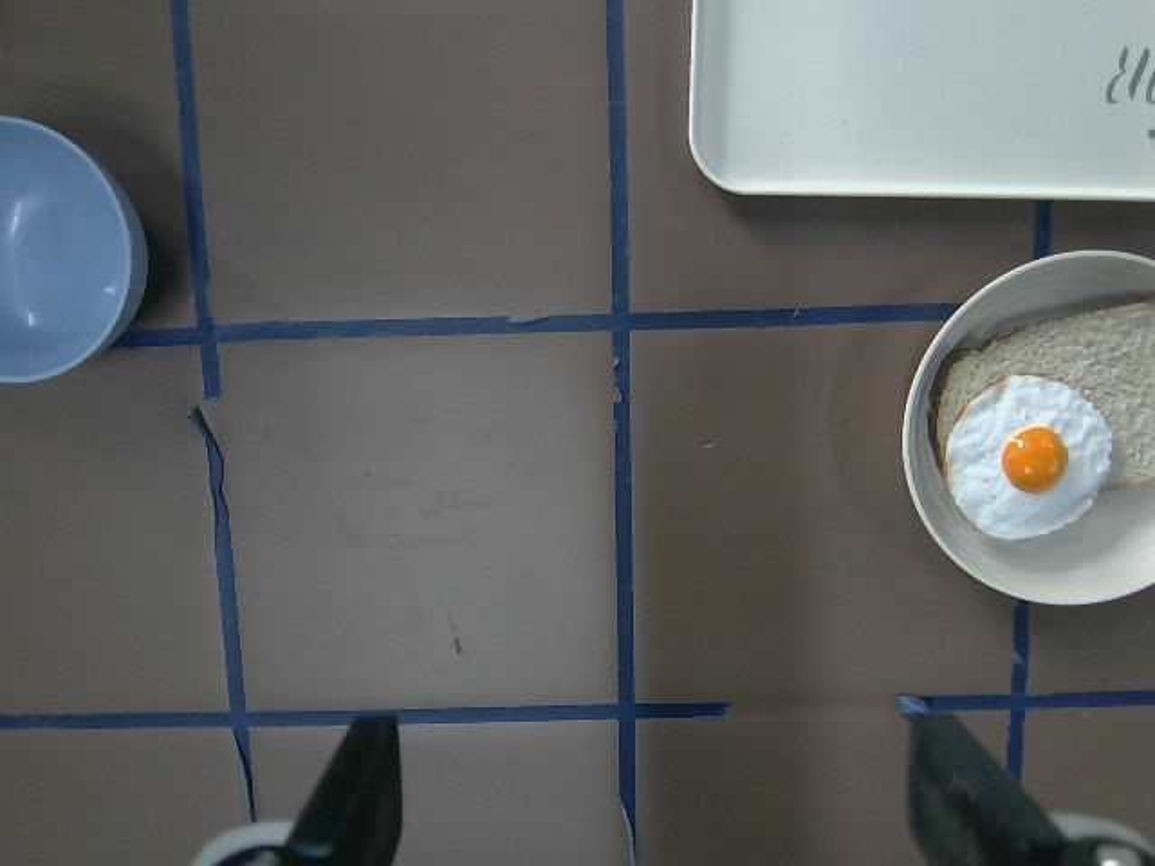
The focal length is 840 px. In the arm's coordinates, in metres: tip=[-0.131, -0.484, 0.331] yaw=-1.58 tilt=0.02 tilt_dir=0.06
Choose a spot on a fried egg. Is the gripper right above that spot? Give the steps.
Fried egg: at (1029, 446)
Where the gripper would land: (608, 480)
Error right in the image ≈ 0.229 m
Error up in the image ≈ 0.019 m
Image right, in the arm's axes = (cos(yaw), sin(yaw)) = (cos(-1.58), sin(-1.58)) = (-0.009, -1.000)
Image up, in the arm's axes = (-sin(yaw), cos(yaw)) = (1.000, -0.009)
Move = error right × image right + error up × image up = 0.229 × (-0.009, -1.000) + 0.019 × (1.000, -0.009) = (0.017, -0.229) m
Goal = tip + move = (-0.131, -0.484) + (0.017, -0.229) = (-0.114, -0.713) m
Distance to move = √(0.017² + (-0.229)²) = 0.230 m
Lined up (within 0.02 m)? 0.230 ≥ 0.02, so no
